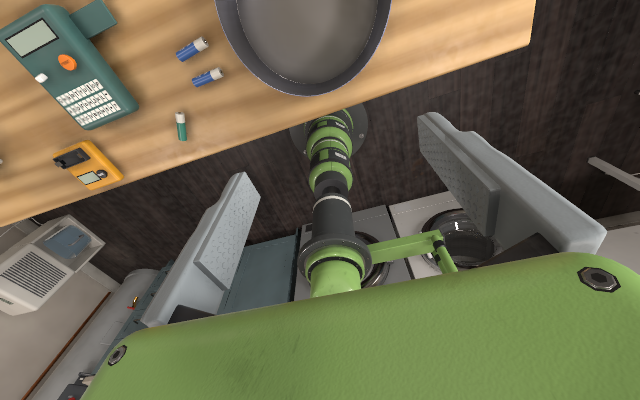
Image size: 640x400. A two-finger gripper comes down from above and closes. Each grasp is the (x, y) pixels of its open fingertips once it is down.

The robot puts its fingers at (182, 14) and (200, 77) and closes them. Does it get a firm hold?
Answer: No

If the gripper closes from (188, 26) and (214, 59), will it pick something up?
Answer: Yes

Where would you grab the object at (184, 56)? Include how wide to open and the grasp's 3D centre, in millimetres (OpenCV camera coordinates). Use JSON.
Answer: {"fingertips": [[182, 35], [201, 62]], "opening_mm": 39, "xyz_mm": [-194, -228, 358]}

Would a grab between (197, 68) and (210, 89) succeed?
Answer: Yes

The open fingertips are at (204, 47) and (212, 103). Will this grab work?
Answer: No

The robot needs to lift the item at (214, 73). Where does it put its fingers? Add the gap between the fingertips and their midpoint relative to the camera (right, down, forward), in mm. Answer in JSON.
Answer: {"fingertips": [[201, 64], [215, 89]], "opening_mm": 38, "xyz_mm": [-179, -198, 379]}

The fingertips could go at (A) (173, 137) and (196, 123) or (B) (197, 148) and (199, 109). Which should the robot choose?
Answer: A

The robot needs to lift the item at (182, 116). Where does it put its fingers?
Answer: [[170, 123], [193, 128]]

